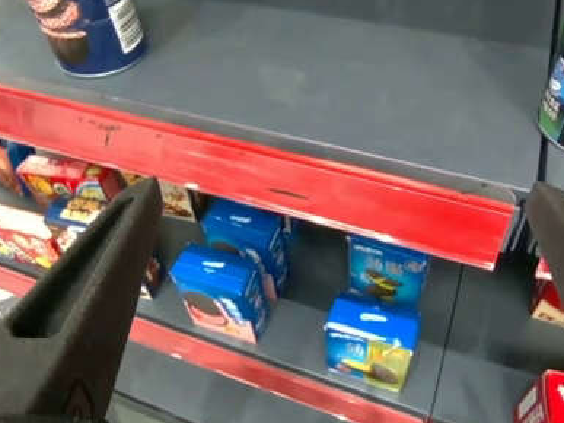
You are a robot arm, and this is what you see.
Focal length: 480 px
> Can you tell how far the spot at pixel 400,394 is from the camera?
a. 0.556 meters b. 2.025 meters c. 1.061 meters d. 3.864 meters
a. 0.556 meters
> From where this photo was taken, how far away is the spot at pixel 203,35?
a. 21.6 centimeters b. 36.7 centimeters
b. 36.7 centimeters
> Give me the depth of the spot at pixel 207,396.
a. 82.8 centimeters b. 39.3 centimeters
a. 82.8 centimeters
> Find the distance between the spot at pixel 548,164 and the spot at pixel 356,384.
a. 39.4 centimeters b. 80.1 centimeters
a. 39.4 centimeters
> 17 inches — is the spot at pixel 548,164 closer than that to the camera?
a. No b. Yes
b. Yes
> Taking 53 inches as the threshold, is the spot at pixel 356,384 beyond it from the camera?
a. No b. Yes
a. No
